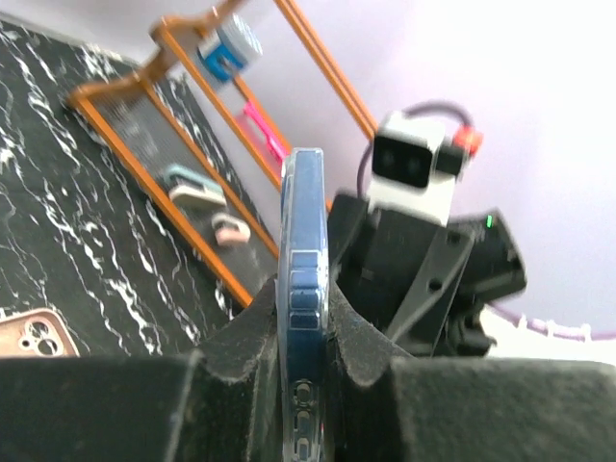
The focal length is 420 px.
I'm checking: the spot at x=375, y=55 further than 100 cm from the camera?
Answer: nope
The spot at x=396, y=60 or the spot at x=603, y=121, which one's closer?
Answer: spot at x=603, y=121
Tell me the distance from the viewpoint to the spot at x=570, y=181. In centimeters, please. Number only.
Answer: 67.0
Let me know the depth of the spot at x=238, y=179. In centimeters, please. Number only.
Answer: 84.1
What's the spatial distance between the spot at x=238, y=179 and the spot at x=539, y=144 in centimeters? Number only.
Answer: 54.7
